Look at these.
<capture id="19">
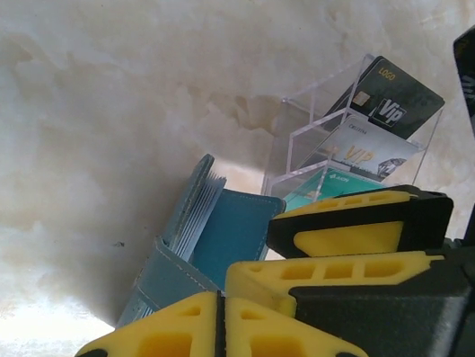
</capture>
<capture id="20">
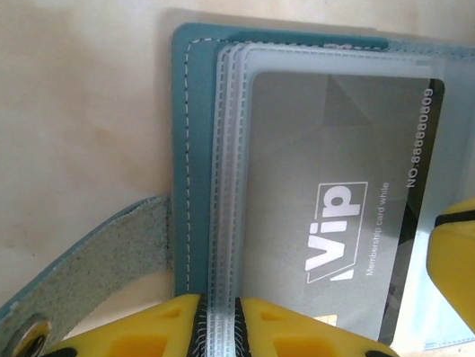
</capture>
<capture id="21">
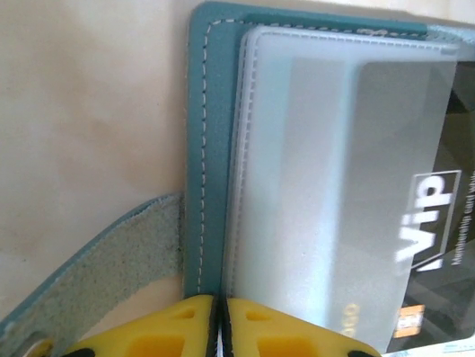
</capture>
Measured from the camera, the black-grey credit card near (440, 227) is 10 centimetres away.
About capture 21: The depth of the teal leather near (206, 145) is 8 centimetres.
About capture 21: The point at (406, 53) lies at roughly 8 centimetres from the camera.
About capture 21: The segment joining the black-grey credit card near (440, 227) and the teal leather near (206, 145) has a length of 7 centimetres.
